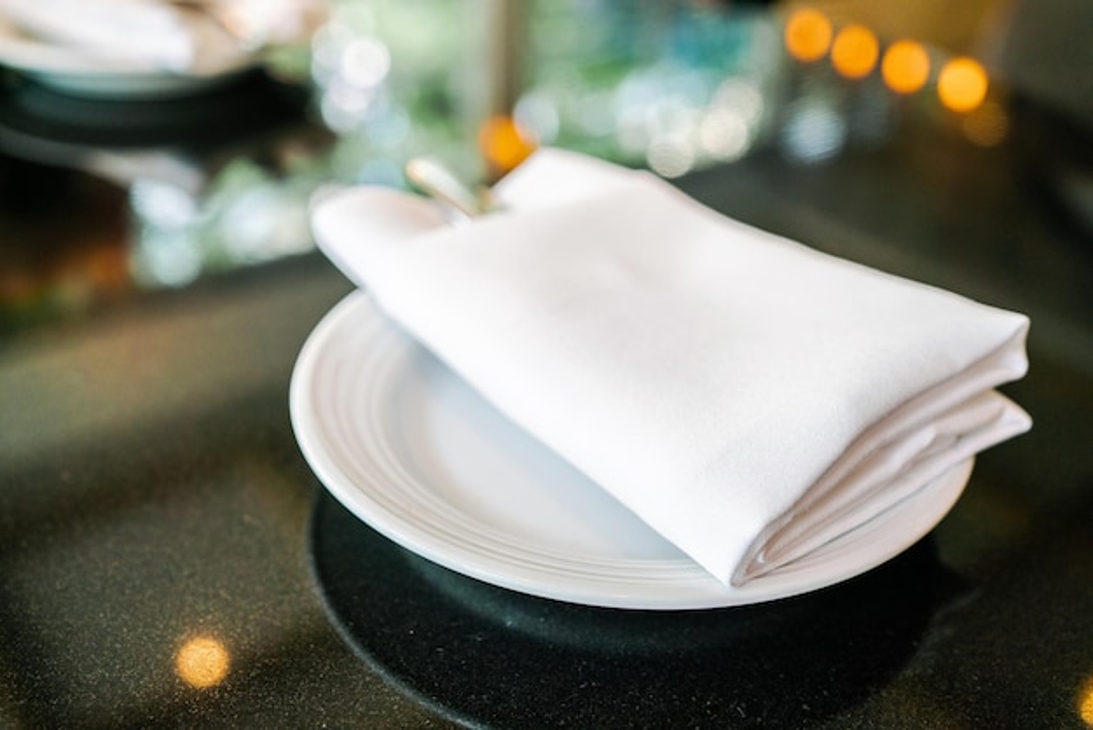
What's the distance from my viewpoint to the white ceramic plate located at (515, 486)? [metres] Answer in a sentence.
=> The camera sees the white ceramic plate located at (515, 486) at a depth of 0.486 m.
distance camera the white folded napkin located at (690, 355)
[metres] Answer in a sentence.
=> The photo places the white folded napkin located at (690, 355) at a depth of 0.474 m.
